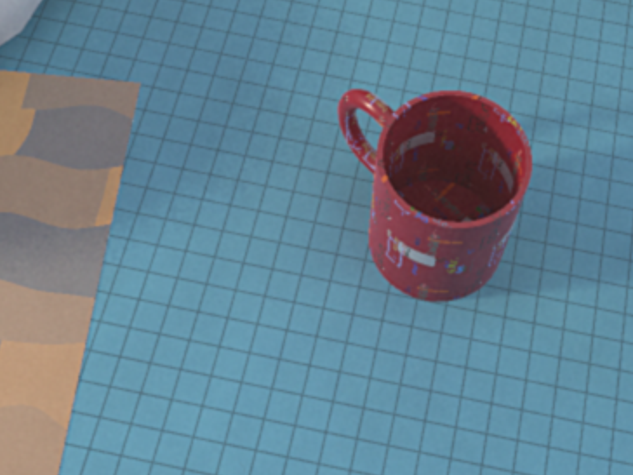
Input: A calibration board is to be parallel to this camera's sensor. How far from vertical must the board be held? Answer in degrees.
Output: 66
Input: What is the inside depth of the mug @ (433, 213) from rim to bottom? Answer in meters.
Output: 0.089
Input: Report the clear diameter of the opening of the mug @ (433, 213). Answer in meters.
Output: 0.068
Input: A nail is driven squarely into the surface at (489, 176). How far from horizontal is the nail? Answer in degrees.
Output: 0
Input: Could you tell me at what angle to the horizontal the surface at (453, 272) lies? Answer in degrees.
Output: 90
